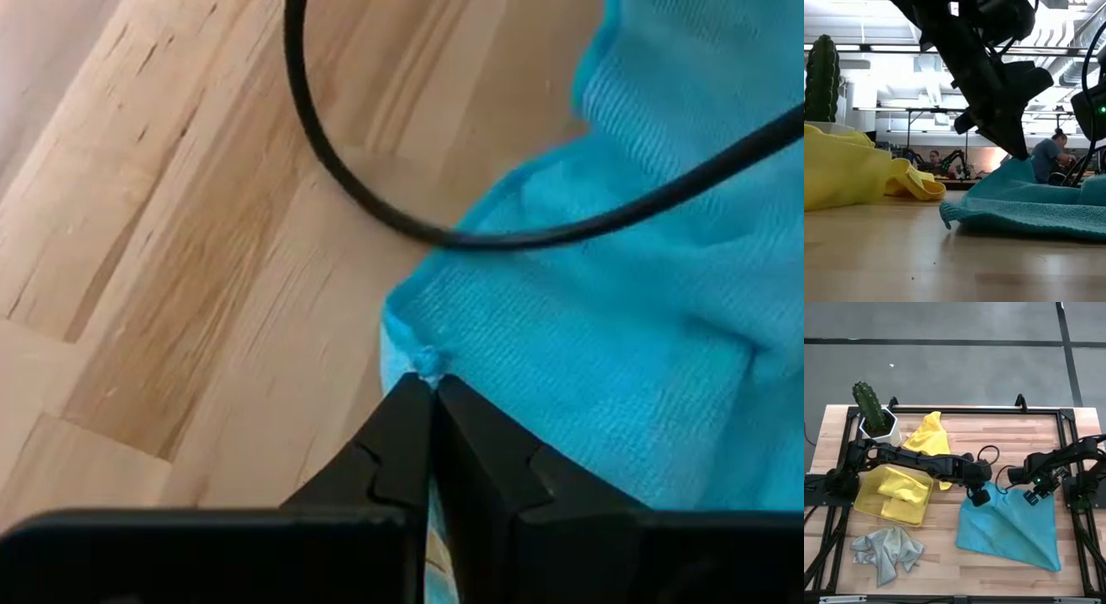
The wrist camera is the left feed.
More than 20 centimetres between the camera and the spot at pixel column 718, row 322?
A) Yes
B) No
B
The spot at pixel column 714, row 556 vs the spot at pixel column 71, row 249: is the first one nearer the camera?
A) No
B) Yes
B
Tell me how far into the scene the spot at pixel column 404, row 203 sits, measured from the camera.
A) 8 centimetres
B) 18 centimetres
C) 40 centimetres
B
From this vantage point, how far off is the spot at pixel column 620, row 121?
A) 24 centimetres
B) 17 centimetres
B
Would you say the spot at pixel column 418, row 133 lies more than 10 centimetres from where the camera is?
A) Yes
B) No
A
Tell me the distance between the camera and the spot at pixel column 454, row 154.
A) 10 centimetres
B) 36 centimetres
C) 19 centimetres
D) 5 centimetres
C
